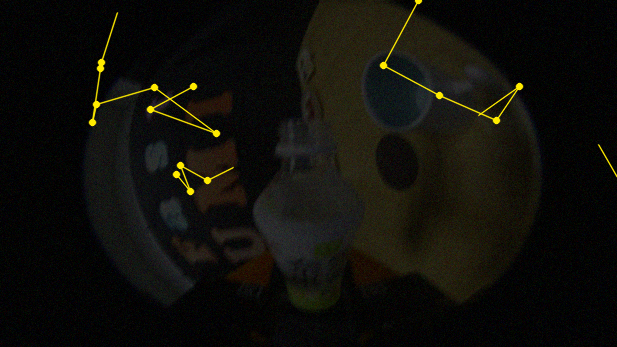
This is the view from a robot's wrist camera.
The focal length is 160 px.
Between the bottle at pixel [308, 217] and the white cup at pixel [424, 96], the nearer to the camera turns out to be the bottle.
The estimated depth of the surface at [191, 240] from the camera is 69 cm.
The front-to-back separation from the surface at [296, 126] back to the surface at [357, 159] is 29 cm.
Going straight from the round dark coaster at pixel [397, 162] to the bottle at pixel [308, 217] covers 23 cm.
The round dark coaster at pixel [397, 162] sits 24 cm from the camera.
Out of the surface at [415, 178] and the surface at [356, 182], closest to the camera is the surface at [415, 178].
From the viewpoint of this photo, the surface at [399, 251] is 26 cm away.
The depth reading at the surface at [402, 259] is 26 cm.
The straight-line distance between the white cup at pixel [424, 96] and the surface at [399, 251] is 32 cm.
